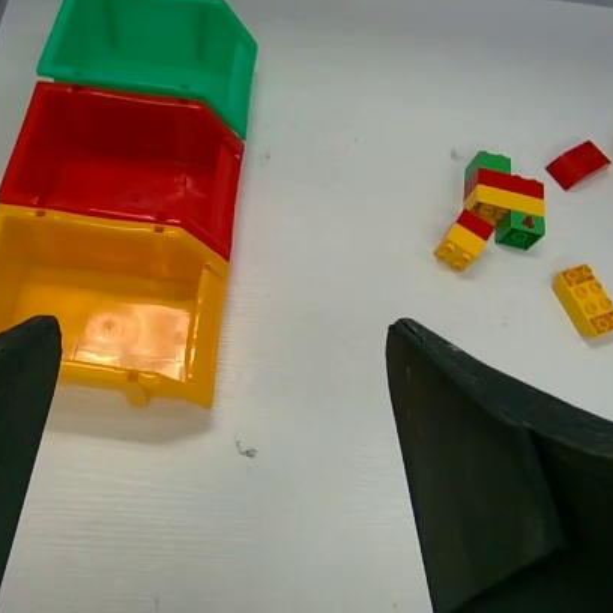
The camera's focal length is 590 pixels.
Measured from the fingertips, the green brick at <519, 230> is 45 cm away.
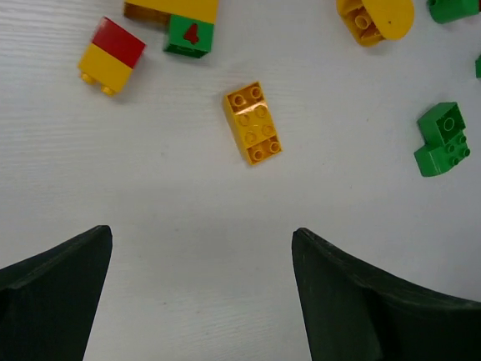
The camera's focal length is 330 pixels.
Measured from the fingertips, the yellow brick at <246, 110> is 15 cm away.
